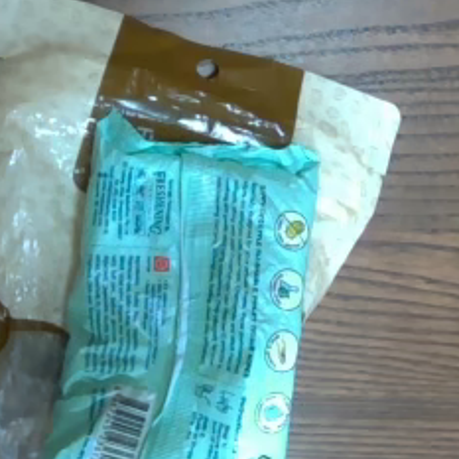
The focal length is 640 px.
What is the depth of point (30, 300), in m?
0.203
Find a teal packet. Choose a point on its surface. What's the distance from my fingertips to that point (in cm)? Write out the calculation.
Where the fingertips would meet: pixel (237, 386), depth: about 9.5 cm
Teal packet: pixel (170, 432), depth: about 19.8 cm
Ahead = object depth - fingertip depth = 19.8 - 9.5 = 10.3 cm
Right of the fingertips: about -2.2 cm
Down from the fingertips: about 5.1 cm
Total distance = sqrt(ahead^2 + right^2 + down^2) = sqrt(10.3^2 + (-2.2)^2 + 5.1^2) = 11.7 cm
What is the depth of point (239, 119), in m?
0.225
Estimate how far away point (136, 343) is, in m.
0.201
